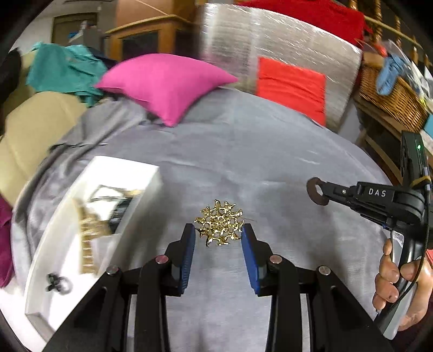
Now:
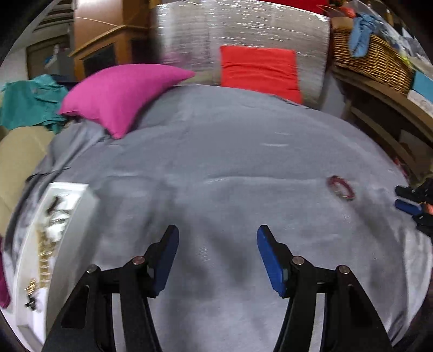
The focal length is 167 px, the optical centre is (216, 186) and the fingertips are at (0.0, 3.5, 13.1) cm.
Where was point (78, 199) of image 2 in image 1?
[150, 179]
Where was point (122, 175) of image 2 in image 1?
[178, 163]
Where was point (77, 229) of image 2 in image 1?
[141, 211]
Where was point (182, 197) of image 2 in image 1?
[243, 194]
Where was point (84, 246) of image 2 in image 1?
[141, 230]
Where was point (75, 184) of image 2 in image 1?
[139, 163]
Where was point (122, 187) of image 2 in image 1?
[184, 174]
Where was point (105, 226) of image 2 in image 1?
[172, 211]
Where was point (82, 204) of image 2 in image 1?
[149, 185]
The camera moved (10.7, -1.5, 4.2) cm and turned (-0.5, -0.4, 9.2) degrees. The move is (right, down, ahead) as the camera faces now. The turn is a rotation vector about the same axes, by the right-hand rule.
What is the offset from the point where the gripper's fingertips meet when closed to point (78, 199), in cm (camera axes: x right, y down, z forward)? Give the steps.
Match in image 1: (150, 179)
Lens distortion: too large to triangulate
Depth: about 18.7 cm
Right of the camera: about -20.8 cm
Down from the camera: about 2.0 cm
Offset = (right, down, depth) - fingertips = (-20.8, 2.0, 18.7) - (0.0, 3.5, 13.1) = (-20.8, -1.5, 5.6) cm
Between the fingers? no
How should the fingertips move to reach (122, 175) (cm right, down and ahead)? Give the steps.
Match in image 1: (178, 163)
Lens distortion: too large to triangulate
Depth: about 29.2 cm
Right of the camera: about -18.7 cm
Down from the camera: about -2.1 cm
Offset = (right, down, depth) - fingertips = (-18.7, -2.1, 29.2) - (0.0, 3.5, 13.1) = (-18.7, -5.6, 16.1) cm
Between the fingers? no
